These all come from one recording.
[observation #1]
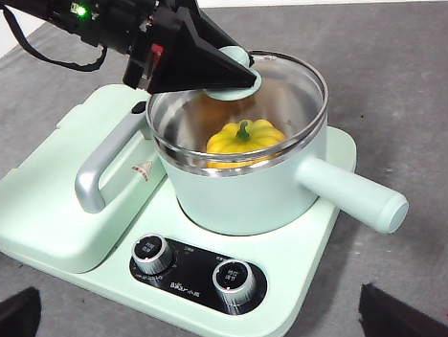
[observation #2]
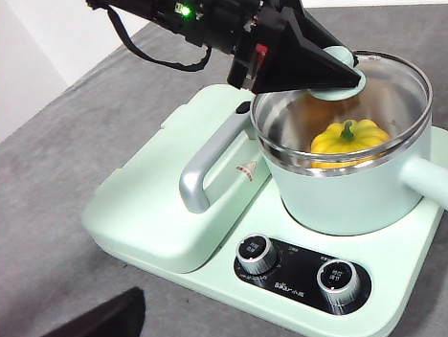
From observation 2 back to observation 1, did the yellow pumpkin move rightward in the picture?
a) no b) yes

a

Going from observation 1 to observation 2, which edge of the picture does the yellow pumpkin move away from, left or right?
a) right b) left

b

